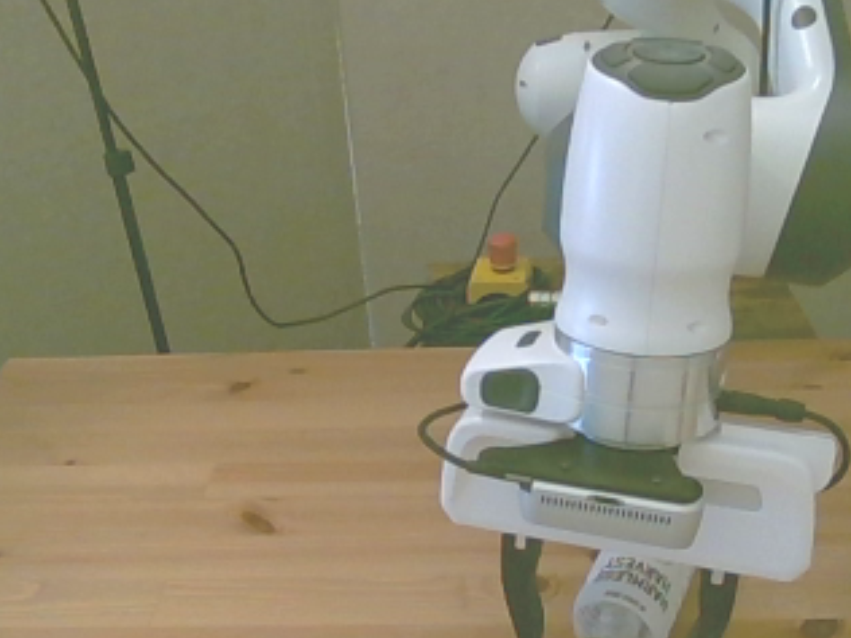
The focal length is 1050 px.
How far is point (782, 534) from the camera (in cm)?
52.7
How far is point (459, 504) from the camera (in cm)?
57.9
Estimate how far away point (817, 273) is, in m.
0.552
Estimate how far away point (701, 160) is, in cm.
44.9
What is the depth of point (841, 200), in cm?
52.4
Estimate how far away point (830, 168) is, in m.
0.523
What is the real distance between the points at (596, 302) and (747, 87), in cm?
11.5
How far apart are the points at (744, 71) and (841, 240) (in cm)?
11.7
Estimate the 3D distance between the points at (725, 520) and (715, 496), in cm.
1.4
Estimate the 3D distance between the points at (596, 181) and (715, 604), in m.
0.239
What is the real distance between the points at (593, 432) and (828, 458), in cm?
11.8
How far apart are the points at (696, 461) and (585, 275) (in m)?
0.112
